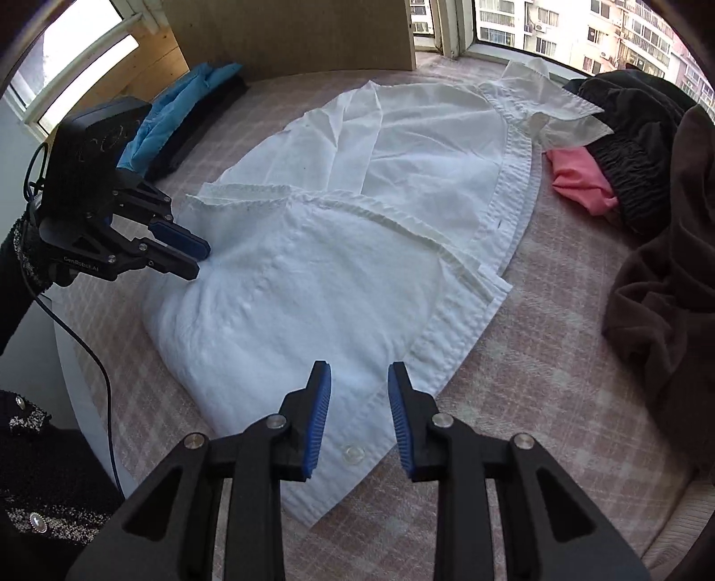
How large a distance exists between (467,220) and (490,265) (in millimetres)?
32

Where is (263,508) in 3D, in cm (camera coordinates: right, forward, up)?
(-2.0, 4.5, -4.6)

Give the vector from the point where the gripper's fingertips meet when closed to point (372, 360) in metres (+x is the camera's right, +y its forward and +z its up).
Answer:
(0.007, 0.008, 0.005)

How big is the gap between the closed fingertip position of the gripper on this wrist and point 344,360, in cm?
1.4

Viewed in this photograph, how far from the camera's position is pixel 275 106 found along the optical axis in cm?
31.1

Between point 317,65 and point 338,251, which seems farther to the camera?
point 317,65

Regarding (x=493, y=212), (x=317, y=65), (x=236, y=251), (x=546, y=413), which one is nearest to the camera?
(x=546, y=413)

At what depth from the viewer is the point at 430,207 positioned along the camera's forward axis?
161mm

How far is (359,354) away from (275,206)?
114mm

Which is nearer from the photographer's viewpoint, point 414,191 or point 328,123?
point 414,191

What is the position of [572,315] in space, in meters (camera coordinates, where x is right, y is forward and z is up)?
(0.131, 0.130, -0.010)

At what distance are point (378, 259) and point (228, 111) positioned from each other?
0.43 metres

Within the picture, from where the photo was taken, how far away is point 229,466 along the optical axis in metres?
0.06

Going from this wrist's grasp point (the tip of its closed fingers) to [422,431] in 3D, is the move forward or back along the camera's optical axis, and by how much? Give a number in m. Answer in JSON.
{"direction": "back", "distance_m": 0.055}

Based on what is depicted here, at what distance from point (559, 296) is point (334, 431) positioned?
15.2 centimetres

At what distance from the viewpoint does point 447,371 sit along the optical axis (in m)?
0.13

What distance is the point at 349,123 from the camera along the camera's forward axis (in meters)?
0.21

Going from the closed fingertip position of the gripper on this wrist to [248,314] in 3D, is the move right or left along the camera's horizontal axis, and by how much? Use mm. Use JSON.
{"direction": "left", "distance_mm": 67}

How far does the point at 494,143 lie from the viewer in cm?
17.4

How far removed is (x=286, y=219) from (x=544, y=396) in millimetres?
190

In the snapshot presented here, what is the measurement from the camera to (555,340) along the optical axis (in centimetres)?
12.8

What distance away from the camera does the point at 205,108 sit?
0.33 metres

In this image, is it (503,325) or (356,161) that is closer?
(503,325)

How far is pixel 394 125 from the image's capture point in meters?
0.20

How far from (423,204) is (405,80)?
0.24 m

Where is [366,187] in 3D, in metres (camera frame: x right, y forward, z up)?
(0.007, 0.179, 0.076)

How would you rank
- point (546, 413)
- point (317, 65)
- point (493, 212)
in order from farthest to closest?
point (317, 65)
point (493, 212)
point (546, 413)
